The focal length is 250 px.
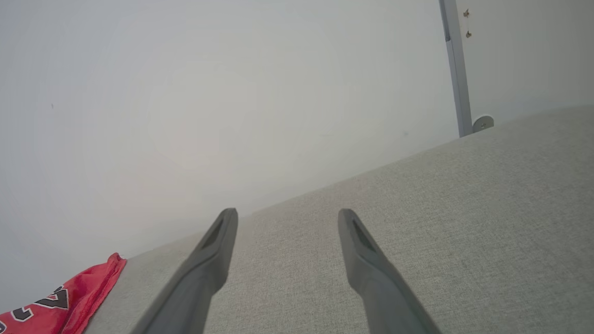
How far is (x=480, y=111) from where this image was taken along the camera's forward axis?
58.0 cm

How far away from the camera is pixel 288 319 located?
0.732ft

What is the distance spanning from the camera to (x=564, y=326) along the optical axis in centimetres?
14.7

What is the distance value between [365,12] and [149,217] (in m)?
0.69

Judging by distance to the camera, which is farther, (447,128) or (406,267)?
(447,128)

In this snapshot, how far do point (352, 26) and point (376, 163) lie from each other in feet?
0.92

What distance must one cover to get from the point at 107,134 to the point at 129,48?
20.4 cm

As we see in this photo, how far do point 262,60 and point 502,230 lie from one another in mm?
457

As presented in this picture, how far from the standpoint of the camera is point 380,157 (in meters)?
0.58

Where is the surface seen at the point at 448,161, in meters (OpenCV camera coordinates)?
(0.199, -0.007, 0.343)

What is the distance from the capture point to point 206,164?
1.965 ft

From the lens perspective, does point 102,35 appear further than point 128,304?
Yes

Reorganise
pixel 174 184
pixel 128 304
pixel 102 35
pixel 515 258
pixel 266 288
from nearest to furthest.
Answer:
pixel 515 258 → pixel 266 288 → pixel 128 304 → pixel 102 35 → pixel 174 184

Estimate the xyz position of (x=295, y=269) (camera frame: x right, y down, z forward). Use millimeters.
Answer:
(-1, 114, 274)

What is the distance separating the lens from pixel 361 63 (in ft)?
1.65

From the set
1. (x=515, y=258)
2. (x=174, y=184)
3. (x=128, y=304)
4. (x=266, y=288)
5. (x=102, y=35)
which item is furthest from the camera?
(x=174, y=184)

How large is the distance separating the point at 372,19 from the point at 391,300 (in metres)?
0.51

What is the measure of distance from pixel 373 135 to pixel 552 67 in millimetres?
377

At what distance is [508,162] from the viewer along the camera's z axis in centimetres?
29.2

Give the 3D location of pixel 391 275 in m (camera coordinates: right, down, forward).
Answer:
(0.029, 0.033, 0.075)

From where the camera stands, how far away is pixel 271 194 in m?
0.63

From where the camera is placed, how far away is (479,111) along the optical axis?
580 millimetres

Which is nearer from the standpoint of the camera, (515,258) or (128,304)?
(515,258)
